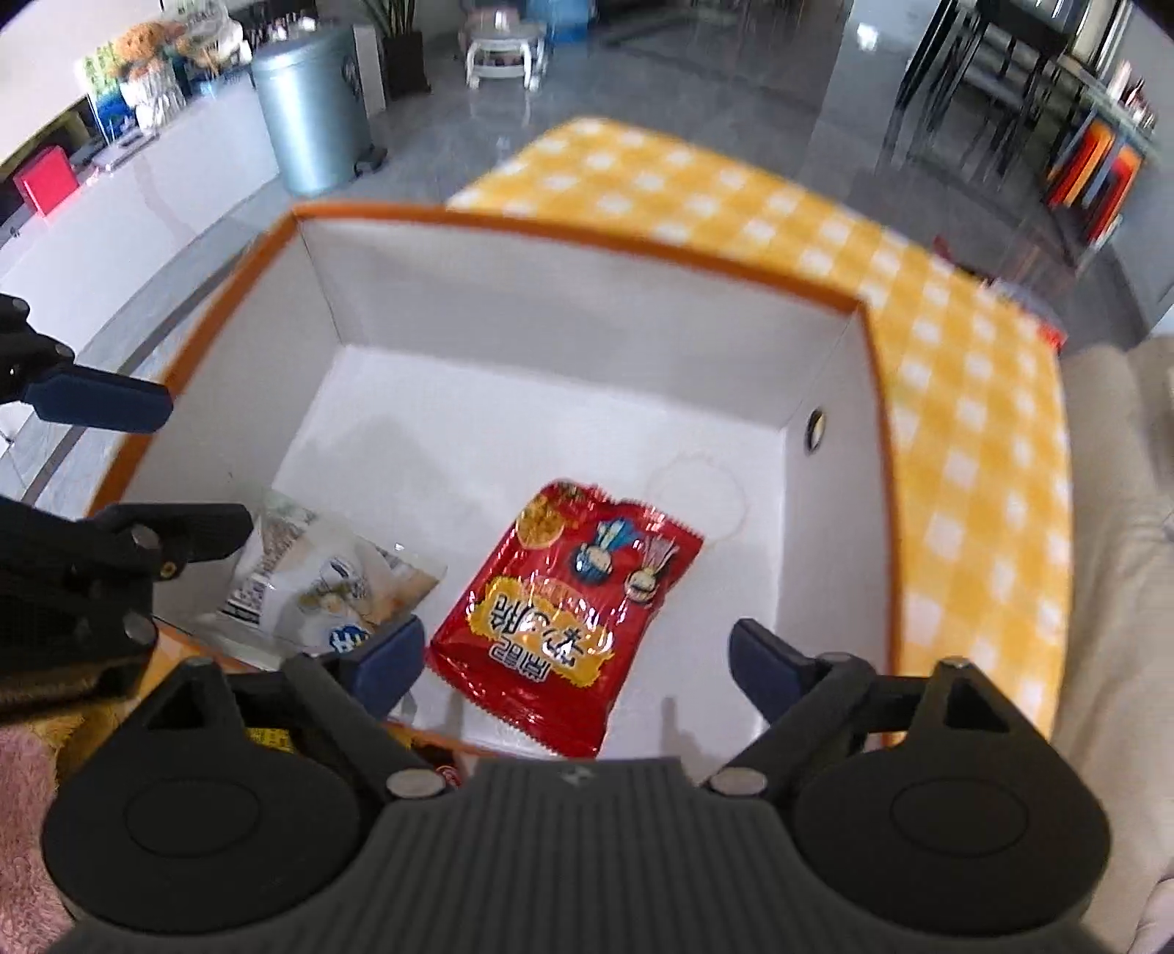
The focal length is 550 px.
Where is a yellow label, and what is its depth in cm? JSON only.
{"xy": [566, 619], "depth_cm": 23.1}
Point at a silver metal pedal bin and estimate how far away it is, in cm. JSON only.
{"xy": [312, 110], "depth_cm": 87.3}
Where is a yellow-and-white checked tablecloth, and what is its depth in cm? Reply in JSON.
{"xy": [976, 455], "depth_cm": 32.3}
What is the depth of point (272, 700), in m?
0.077
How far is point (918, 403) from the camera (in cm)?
33.9
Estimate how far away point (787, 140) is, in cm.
135.4
